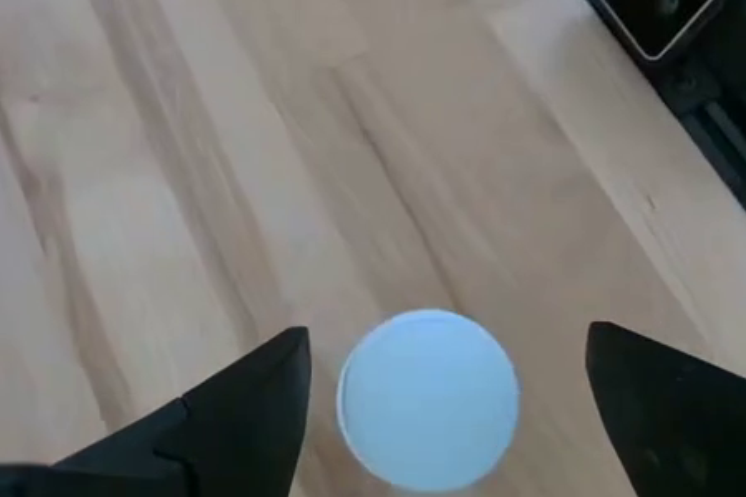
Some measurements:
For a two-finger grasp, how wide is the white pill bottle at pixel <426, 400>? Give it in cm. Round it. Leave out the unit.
4
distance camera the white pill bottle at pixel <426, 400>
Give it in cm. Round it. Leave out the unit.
10
